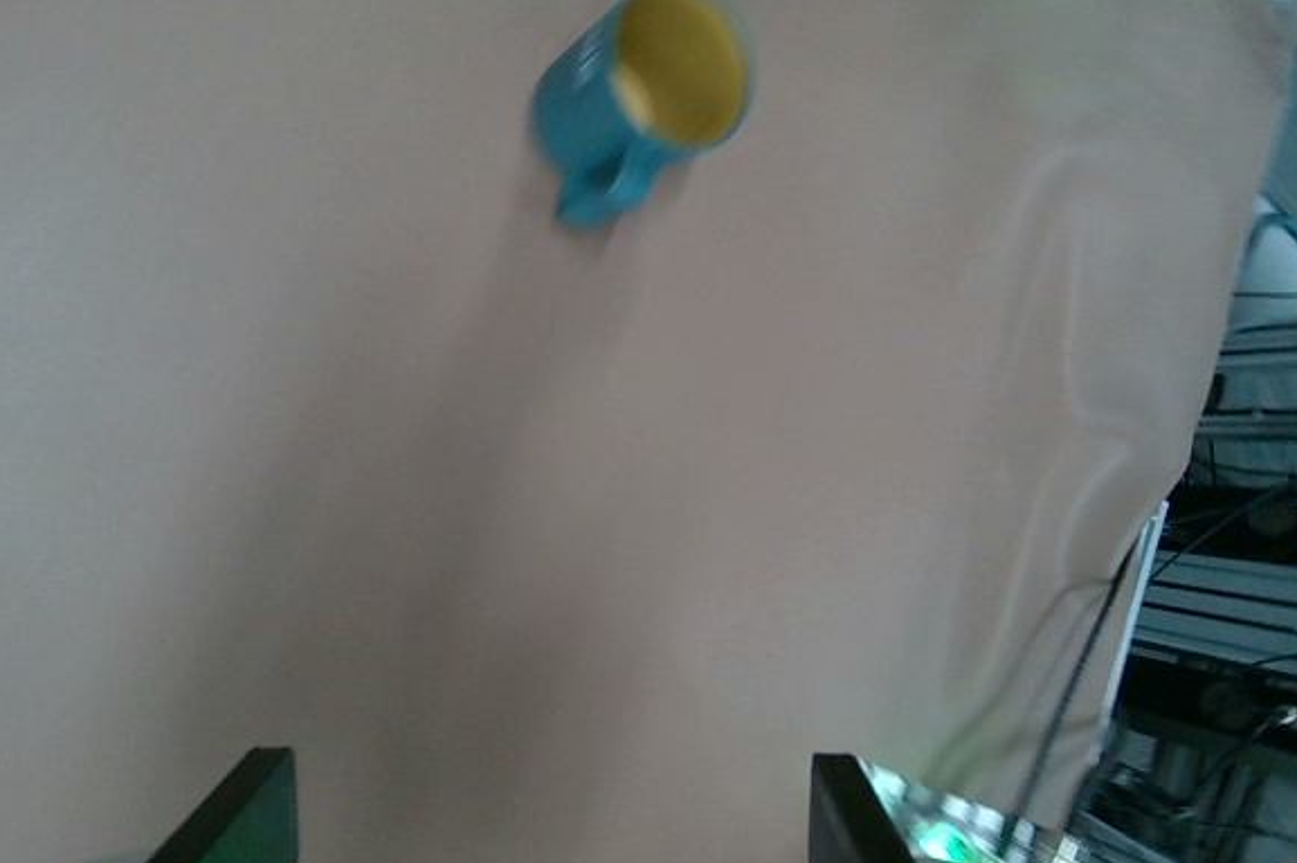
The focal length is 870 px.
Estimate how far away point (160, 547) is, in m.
0.39
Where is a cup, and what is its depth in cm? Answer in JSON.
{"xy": [652, 88], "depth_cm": 46.3}
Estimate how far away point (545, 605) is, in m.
0.48
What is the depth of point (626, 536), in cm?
50.7
